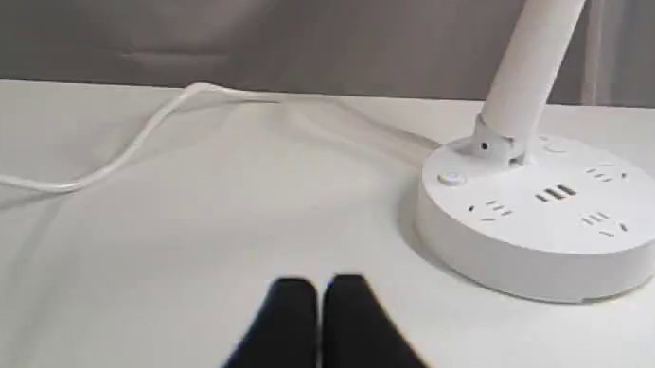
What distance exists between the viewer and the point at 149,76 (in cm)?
151.2

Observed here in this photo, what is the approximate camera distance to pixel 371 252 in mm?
500

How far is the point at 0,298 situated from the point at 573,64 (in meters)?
1.20

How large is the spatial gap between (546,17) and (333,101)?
0.24 m

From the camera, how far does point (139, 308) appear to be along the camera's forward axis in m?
0.45

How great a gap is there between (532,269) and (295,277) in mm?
127

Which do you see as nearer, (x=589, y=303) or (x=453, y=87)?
(x=589, y=303)

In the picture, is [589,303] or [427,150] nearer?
[589,303]

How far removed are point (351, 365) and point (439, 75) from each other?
1393 mm

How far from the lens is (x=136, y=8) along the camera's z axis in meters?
1.46

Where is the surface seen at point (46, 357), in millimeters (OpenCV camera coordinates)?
(-133, 82, 410)

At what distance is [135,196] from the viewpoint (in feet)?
1.78

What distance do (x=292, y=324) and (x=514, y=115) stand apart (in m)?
0.43

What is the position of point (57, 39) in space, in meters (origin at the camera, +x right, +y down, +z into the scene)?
(-0.480, -0.257, 1.496)

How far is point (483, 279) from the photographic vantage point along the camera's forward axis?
1.554ft

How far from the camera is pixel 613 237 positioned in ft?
1.53

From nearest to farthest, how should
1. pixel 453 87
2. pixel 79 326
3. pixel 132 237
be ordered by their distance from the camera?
pixel 79 326 < pixel 132 237 < pixel 453 87

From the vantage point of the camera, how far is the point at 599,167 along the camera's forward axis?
538 mm

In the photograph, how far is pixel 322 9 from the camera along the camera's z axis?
142.9 cm

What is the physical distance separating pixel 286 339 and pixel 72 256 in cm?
41.0

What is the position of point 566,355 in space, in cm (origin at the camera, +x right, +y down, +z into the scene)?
(11.7, 8.4, 43.0)

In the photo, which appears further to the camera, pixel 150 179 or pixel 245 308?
pixel 150 179

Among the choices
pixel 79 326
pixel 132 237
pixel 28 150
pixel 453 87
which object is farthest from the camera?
pixel 453 87
